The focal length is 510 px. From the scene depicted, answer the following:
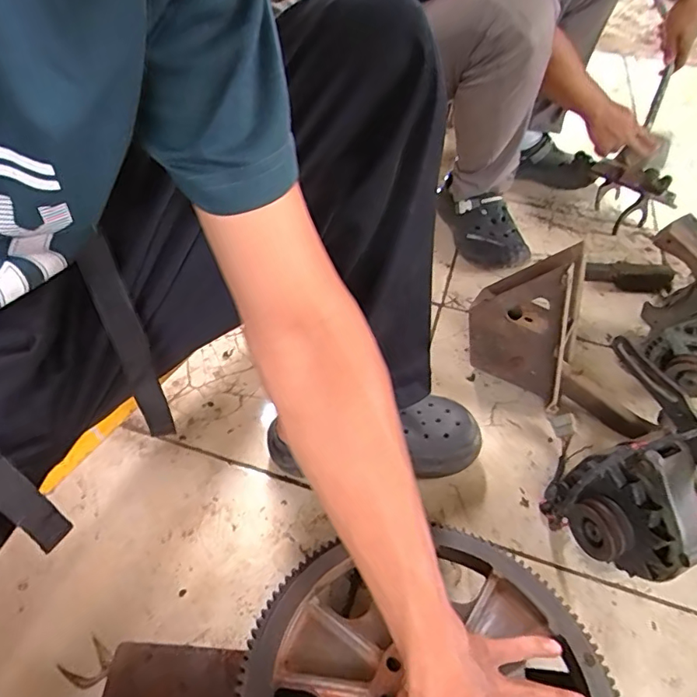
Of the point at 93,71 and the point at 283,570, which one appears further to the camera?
the point at 283,570

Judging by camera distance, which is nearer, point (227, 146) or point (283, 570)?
point (227, 146)

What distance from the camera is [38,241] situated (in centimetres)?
30.5

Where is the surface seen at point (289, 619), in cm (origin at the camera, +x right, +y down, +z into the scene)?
(-5.3, 24.3, 45.8)

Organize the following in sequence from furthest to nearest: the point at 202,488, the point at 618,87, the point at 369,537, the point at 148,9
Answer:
the point at 618,87 → the point at 202,488 → the point at 369,537 → the point at 148,9

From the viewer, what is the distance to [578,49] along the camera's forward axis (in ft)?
3.082

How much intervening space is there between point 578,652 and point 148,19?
1.837ft

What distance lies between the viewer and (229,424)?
2.347ft

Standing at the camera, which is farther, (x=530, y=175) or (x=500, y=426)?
(x=530, y=175)

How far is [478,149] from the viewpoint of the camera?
868mm

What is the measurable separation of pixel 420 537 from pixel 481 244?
0.744 m

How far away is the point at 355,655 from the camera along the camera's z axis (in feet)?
1.490

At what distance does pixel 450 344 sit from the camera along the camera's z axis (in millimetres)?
836

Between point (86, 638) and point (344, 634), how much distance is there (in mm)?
279

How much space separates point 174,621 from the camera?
0.545m

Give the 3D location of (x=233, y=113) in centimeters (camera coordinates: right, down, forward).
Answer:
(-5.4, -11.0, 23.9)

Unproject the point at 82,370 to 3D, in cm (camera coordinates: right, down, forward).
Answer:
(-19.4, 1.6, 37.2)

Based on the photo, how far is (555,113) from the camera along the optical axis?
1.074 meters

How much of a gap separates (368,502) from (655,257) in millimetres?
1045

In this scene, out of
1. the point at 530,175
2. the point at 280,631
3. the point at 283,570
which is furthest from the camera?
the point at 530,175

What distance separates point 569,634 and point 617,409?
384mm

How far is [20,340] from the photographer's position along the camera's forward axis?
0.308 meters

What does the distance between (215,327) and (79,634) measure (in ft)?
1.189
